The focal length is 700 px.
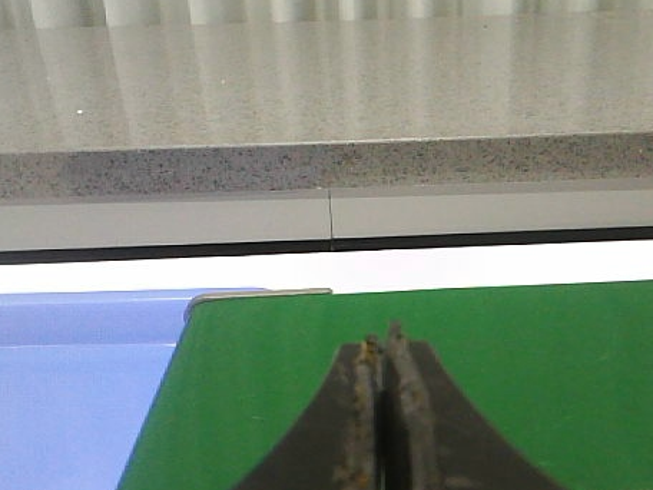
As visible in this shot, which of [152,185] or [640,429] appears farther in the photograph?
[152,185]

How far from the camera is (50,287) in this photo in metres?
0.523

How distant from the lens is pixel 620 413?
280mm

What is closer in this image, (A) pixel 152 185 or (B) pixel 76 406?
(B) pixel 76 406

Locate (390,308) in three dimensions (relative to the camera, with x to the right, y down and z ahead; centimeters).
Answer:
(3.3, 3.3, 35.9)

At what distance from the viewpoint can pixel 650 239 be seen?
1.795 feet

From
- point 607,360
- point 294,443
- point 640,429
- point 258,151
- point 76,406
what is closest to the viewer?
point 294,443

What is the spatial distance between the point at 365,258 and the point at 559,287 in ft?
0.644

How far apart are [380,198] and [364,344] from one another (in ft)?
1.414

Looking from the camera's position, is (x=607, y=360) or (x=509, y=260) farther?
(x=509, y=260)

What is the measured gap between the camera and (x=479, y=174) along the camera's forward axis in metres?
0.524

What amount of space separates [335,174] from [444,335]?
221 millimetres

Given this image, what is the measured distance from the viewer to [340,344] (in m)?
0.334

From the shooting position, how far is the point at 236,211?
1.794ft

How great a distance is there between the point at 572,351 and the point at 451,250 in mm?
235

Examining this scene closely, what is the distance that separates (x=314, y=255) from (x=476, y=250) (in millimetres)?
127

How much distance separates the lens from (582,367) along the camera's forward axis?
308 mm

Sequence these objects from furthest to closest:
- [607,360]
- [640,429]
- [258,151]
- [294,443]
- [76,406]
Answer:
[258,151] > [76,406] > [607,360] > [640,429] > [294,443]

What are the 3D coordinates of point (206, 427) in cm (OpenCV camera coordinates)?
(-4.8, 7.3, 29.0)

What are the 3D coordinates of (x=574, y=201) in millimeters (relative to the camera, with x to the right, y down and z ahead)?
(192, -34, 534)

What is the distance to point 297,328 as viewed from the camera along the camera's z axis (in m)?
0.348

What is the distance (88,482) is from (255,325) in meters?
0.107

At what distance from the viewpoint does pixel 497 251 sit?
542mm
